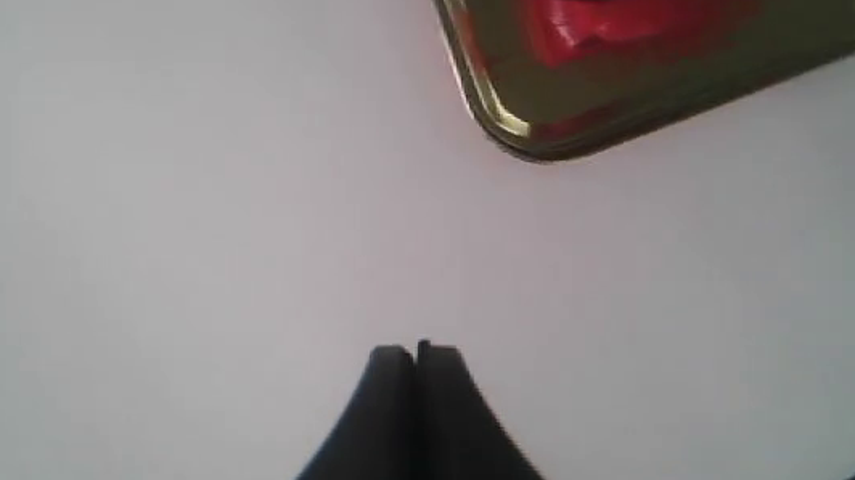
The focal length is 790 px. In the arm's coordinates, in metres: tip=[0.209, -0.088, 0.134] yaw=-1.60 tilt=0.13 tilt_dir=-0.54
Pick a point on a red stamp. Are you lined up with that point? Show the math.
Red stamp: pixel (606, 5)
Where the gripper would land: (382, 205)
Offset right in the picture ≈ 0.062 m
Offset up in the picture ≈ 0.058 m
Picture right, in the arm's axes = (cos(yaw), sin(yaw)) = (cos(-1.60), sin(-1.60)) = (-0.029, -1.000)
Picture up, in the arm's axes = (-sin(yaw), cos(yaw)) = (1.000, -0.029)
Move = offset right · picture right + offset up · picture up = 0.062 · (-0.029, -1.000) + 0.058 · (1.000, -0.029) = (0.056, -0.064) m
New position = tip + move = (0.209, -0.088) + (0.056, -0.064) = (0.265, -0.152) m
Length of the move = √(0.056² + (-0.064)²) = 0.085 m
Lined up (within 0.02 m)? 0.085 ≥ 0.02, so no
